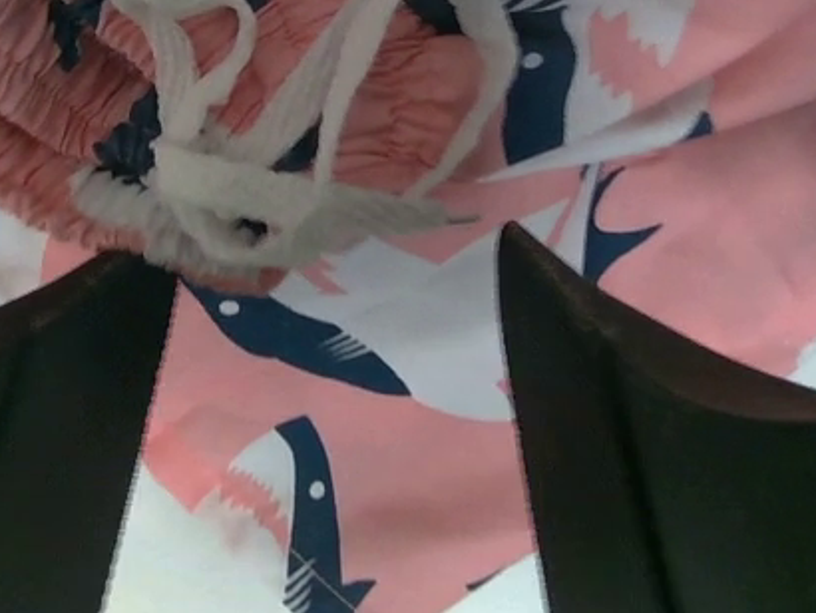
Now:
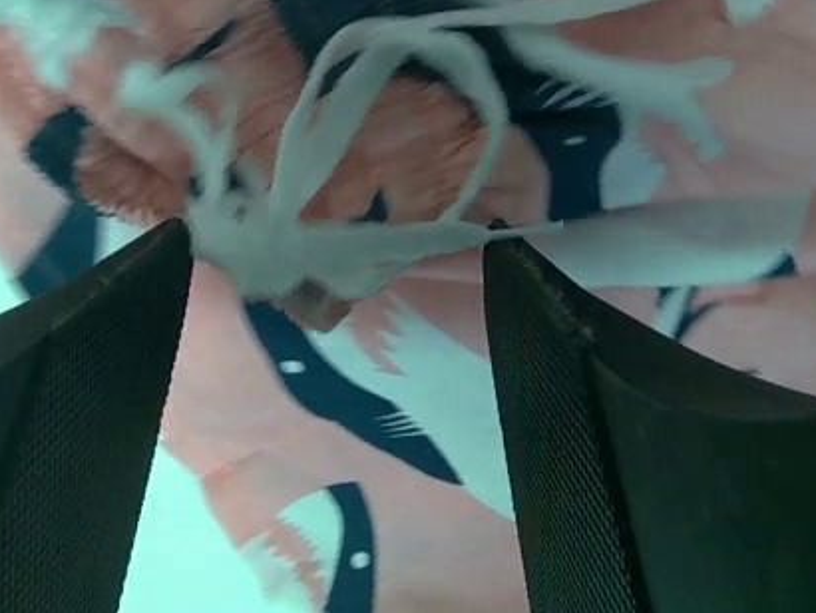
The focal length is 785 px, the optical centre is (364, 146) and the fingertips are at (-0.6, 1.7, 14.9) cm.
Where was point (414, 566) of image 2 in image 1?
[371, 481]
